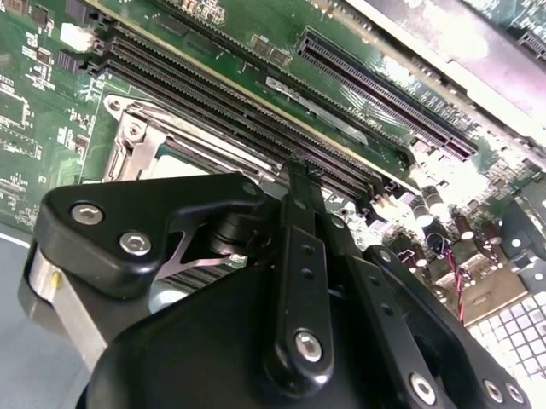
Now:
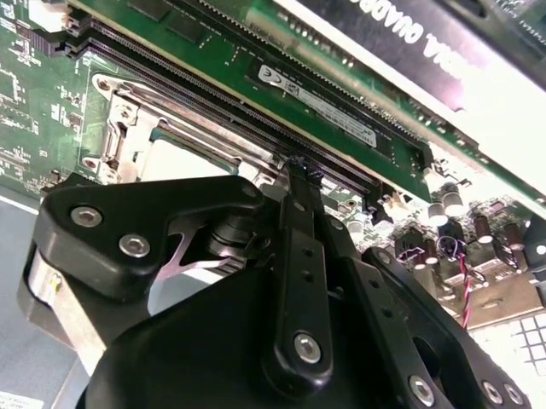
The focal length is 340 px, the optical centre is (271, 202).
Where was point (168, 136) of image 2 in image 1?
[173, 153]
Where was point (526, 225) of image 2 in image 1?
[499, 224]
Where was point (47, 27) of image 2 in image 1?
[75, 47]
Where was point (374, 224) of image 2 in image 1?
[368, 225]
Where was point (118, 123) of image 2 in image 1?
[124, 142]
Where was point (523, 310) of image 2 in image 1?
[510, 298]
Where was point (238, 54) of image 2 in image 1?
[246, 67]
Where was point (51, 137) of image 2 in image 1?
[53, 162]
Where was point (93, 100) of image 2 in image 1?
[101, 122]
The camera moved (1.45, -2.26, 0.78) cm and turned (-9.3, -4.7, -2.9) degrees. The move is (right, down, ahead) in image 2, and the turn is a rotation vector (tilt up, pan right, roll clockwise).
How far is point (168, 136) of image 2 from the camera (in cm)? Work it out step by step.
Same point in image 1: (173, 153)
Lens distortion: small
With the camera's turn undone = (173, 153) rotated by (9.3, 4.7, 2.9) degrees = (204, 92)
Parallax in y = 92 - 136 = -44 px
Pixels from centre = 92 - 202 = -110 px
Depth = (focal length * move down - pixels from centre * move ahead) / parallax = (340 * (-2.26) - (-110) * 0.78) / (-44) = (-768.4 - (-85.8)) / (-44) = -682.6 / (-44) = 15.5 cm
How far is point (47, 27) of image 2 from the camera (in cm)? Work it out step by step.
Same point in image 1: (75, 47)
Lens distortion: small
With the camera's turn undone = (75, 47) rotated by (9.3, 4.7, 2.9) degrees = (104, -27)
Parallax in x = 104 - 47 = 57 px
Pixels from centre = 104 - 271 = -167 px
Depth = (focal length * move right - pixels from centre * move ahead) / parallax = (340 * 1.45 - (-167) * 0.78) / 57 = (493 - (-130.26)) / 57 = 623.26 / 57 = 10.9 cm
